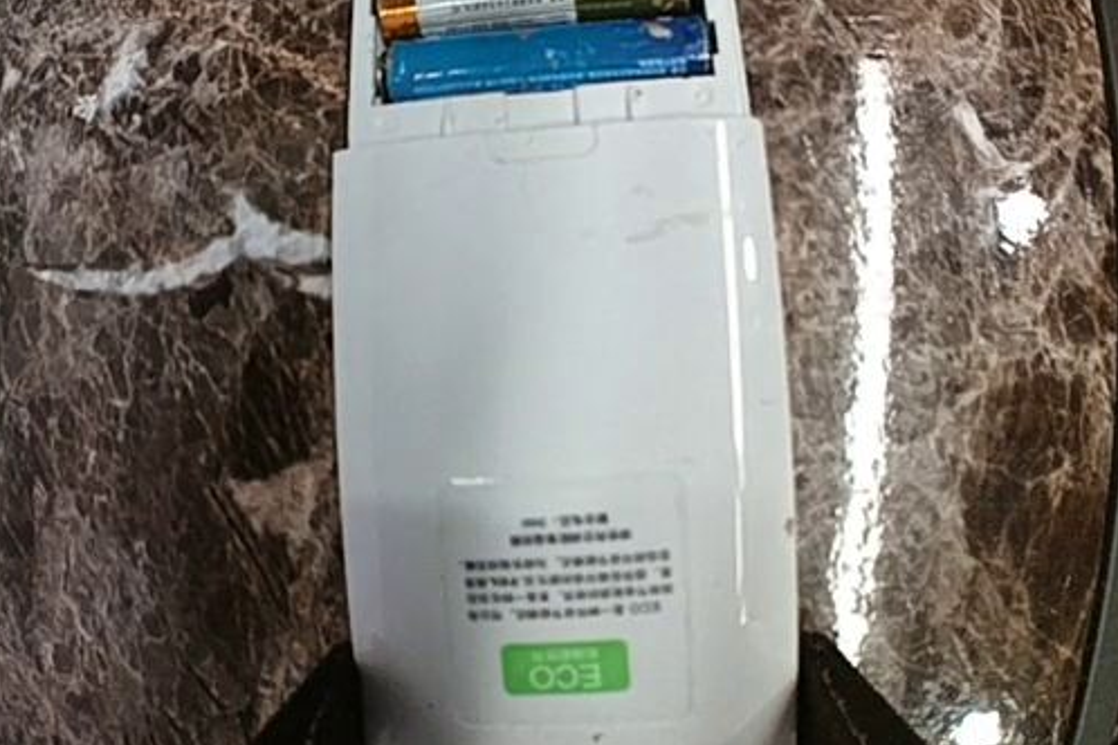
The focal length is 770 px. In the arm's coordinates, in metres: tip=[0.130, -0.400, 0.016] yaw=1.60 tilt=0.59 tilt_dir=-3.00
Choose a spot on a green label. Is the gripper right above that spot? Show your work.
Green label: pixel (535, 667)
Spot straight below the gripper: (583, 679)
Offset right in the image ≈ -0.005 m
Offset up in the image ≈ 0.006 m
Image right, in the arm's axes = (cos(yaw), sin(yaw)) = (cos(1.60), sin(1.60)) = (-0.029, 1.000)
Image up, in the arm's axes = (-sin(yaw), cos(yaw)) = (-1.000, -0.029)
Move = offset right × image right + offset up × image up = -0.005 × (-0.029, 1.000) + 0.006 × (-1.000, -0.029) = (-0.006, -0.005) m
Goal = tip + move = (0.130, -0.400) + (-0.006, -0.005) = (0.124, -0.405) m
Length of the move = √((-0.006)² + (-0.005)²) = 0.008 m
Lined up (within 0.02 m)? 0.008 < 0.02, so yes
